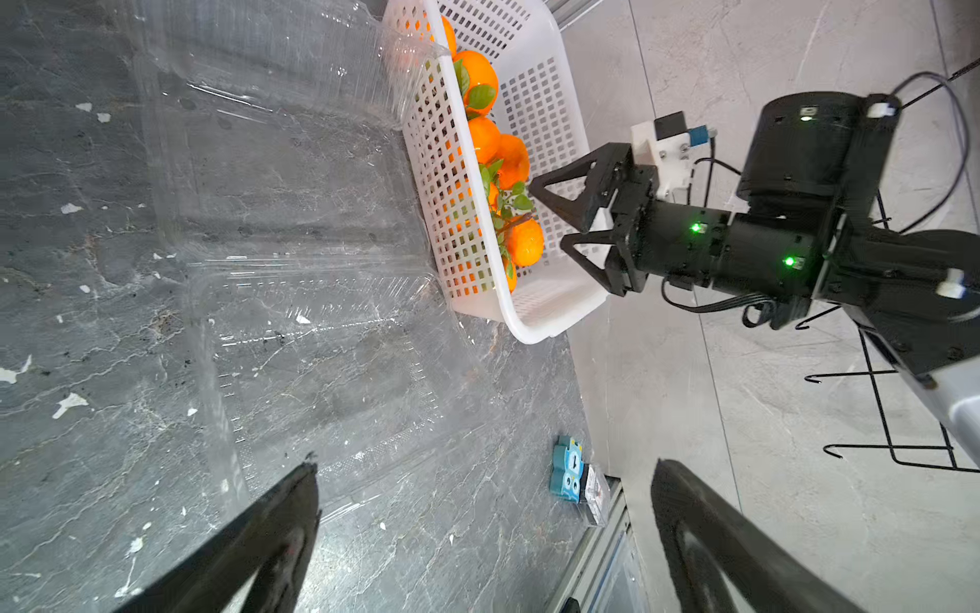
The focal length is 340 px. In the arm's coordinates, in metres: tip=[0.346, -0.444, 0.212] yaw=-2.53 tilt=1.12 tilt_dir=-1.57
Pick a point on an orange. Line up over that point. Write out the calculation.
Orange: pixel (525, 237)
Spot straight below the gripper: (251, 457)
Offset right in the picture ~ 0.185 m
Offset up in the picture ~ 0.191 m
Picture right, in the arm's axes = (cos(yaw), sin(yaw)) = (cos(-2.53), sin(-2.53)) = (-0.819, -0.574)
Picture up, in the arm's axes = (-sin(yaw), cos(yaw)) = (0.574, -0.819)
Move = offset right * picture right + offset up * picture up = 0.185 * (-0.819, -0.574) + 0.191 * (0.574, -0.819) = (-0.042, -0.263) m
Goal = tip + move = (0.346, -0.444) + (-0.042, -0.263) = (0.304, -0.707) m
Length of the move = sqrt((-0.042)**2 + (-0.263)**2) = 0.266 m
Lined up to begin with (within 0.02 m)? 0.266 >= 0.02, so no
